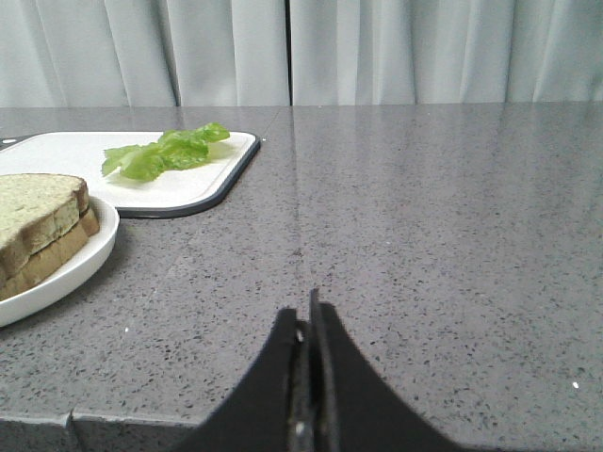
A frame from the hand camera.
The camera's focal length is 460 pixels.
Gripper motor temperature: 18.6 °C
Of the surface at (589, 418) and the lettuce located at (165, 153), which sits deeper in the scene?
the lettuce located at (165, 153)
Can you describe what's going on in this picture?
A speckled grey countertop fills most of the view, with a sandwich or slices of bread on a white plate at the left and some leafy greens on a white, dark-edged board behind it. Pale vertical panels or folds run along the back. The dark tips of the gripper reach in from the bottom of the picture.
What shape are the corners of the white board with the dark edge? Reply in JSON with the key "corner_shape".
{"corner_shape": "rounded"}
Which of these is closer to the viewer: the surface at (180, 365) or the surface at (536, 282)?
the surface at (180, 365)
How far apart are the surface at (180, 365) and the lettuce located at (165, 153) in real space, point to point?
about 30.2 cm
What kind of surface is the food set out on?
A speckled grey countertop
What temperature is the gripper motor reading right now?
The gripper motor is reading 18.6 °C.
